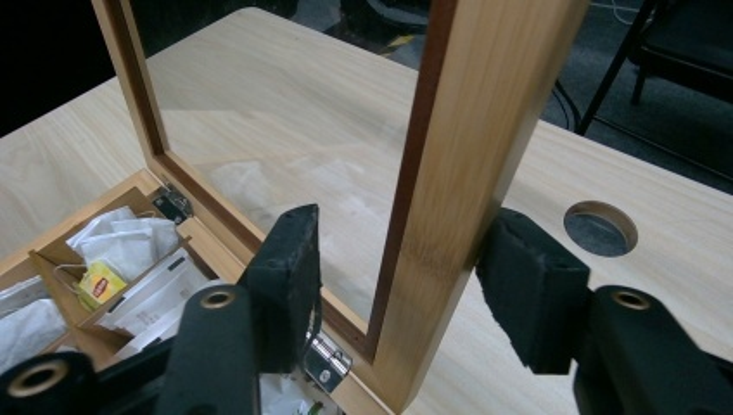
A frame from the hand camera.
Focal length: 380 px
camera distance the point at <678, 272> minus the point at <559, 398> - 3.6 cm
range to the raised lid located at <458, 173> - 7.3 cm
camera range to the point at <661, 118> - 117.1 cm
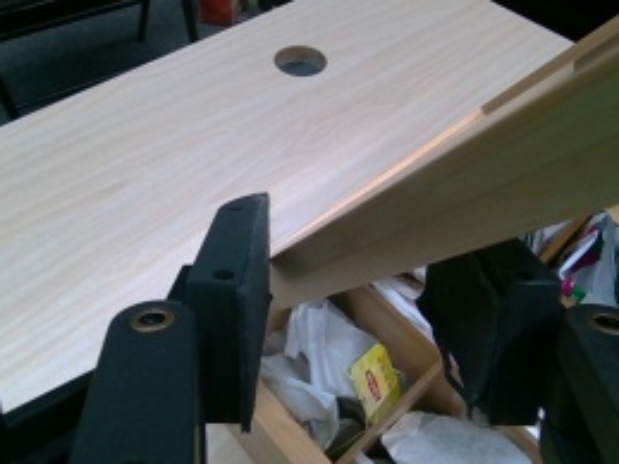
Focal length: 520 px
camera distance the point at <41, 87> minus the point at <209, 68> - 90.2 cm
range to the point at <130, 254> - 34.0 cm
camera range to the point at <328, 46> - 50.0 cm
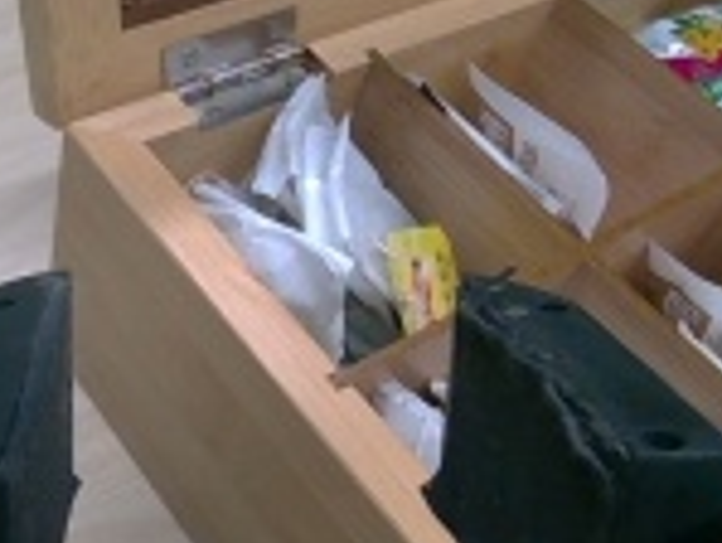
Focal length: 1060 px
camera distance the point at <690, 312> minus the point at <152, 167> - 4.1 cm
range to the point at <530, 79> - 30.6 cm
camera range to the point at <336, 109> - 25.5 cm
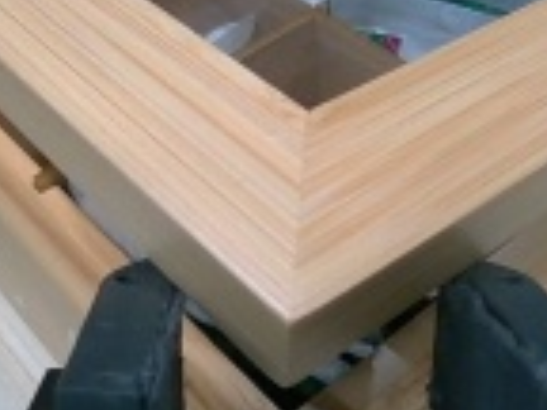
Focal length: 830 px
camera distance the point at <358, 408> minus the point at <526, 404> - 3.4 cm
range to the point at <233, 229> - 8.2 cm
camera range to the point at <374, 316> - 8.6 cm
